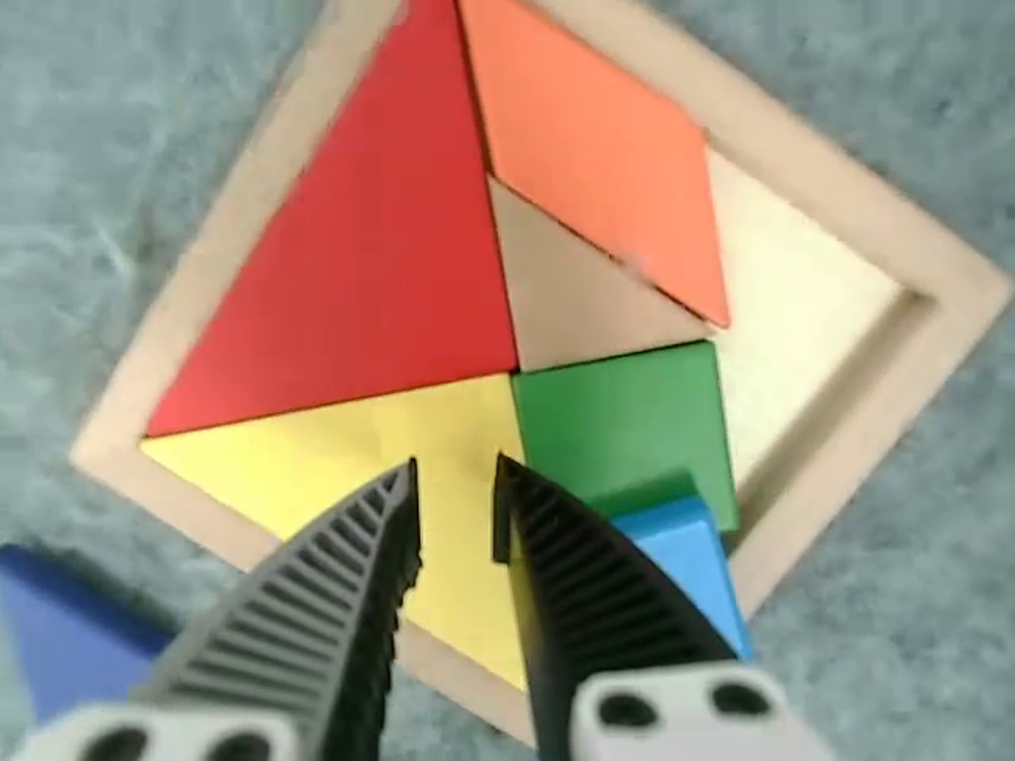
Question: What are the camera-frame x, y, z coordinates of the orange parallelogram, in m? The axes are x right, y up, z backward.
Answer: (0.015, 0.039, -0.117)

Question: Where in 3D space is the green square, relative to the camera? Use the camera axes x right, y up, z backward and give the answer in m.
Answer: (0.021, -0.006, -0.125)

